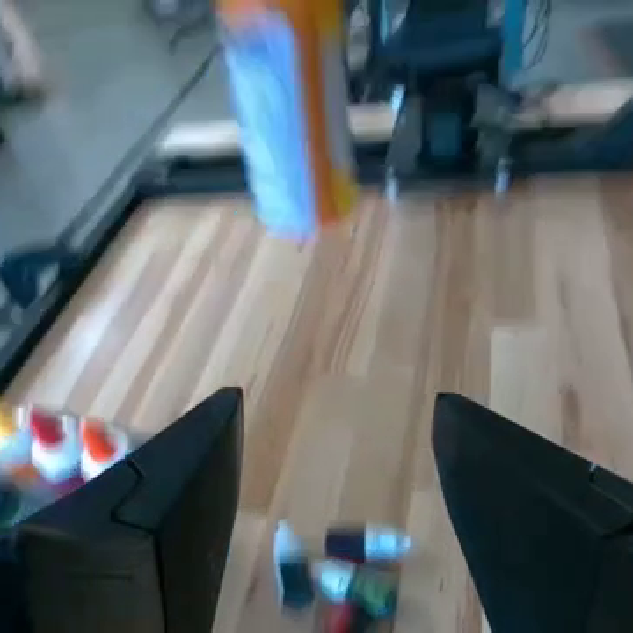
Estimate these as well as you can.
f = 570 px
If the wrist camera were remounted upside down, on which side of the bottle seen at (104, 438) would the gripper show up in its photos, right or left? left
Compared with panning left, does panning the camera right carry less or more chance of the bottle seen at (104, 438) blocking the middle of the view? less
